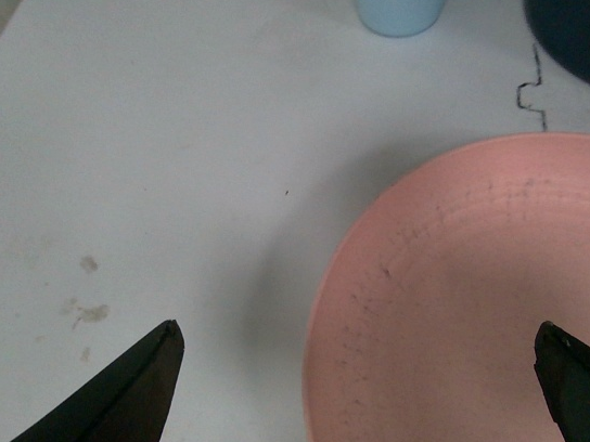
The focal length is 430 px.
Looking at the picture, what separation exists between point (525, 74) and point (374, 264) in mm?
163

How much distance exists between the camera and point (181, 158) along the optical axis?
274 mm

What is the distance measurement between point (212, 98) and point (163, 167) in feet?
0.192

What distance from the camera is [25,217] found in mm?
272

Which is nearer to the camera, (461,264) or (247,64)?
(461,264)

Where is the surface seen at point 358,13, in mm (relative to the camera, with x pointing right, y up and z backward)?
(45, 146, -306)

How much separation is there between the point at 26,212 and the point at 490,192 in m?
0.272

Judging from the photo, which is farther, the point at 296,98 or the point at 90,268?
the point at 296,98

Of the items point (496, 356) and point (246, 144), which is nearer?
point (496, 356)

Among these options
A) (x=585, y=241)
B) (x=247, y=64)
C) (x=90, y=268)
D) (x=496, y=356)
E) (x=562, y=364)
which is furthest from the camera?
(x=247, y=64)

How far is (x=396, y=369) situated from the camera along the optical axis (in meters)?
0.193

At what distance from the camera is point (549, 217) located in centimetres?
21.7

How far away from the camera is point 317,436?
0.170 metres

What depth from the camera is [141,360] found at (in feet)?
0.273

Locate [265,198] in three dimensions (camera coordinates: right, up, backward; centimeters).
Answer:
(-1.7, 1.3, -25.1)

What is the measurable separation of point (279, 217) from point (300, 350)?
75 mm

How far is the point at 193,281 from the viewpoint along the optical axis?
0.235 meters

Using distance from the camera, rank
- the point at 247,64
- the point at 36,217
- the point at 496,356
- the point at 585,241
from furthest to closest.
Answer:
the point at 247,64 > the point at 36,217 > the point at 585,241 > the point at 496,356

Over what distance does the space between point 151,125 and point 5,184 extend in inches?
3.99

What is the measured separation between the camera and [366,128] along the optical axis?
0.262 metres

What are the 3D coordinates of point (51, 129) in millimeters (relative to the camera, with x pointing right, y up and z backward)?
(-167, 63, -302)

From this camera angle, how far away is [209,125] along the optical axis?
0.925ft

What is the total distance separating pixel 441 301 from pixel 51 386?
0.660ft
